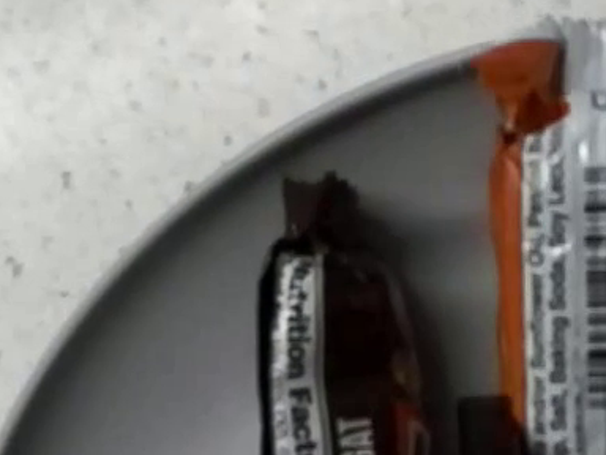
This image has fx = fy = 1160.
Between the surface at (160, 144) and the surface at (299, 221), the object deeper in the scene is the surface at (160, 144).
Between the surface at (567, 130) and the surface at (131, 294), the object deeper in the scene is the surface at (131, 294).
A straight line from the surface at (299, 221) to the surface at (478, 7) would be 5.2 cm long.
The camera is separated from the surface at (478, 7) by 20.5 cm.
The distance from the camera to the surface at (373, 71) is 21.0 cm.
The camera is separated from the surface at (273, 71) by 21.6 cm.
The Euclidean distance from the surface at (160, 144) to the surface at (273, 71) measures 2.6 cm.
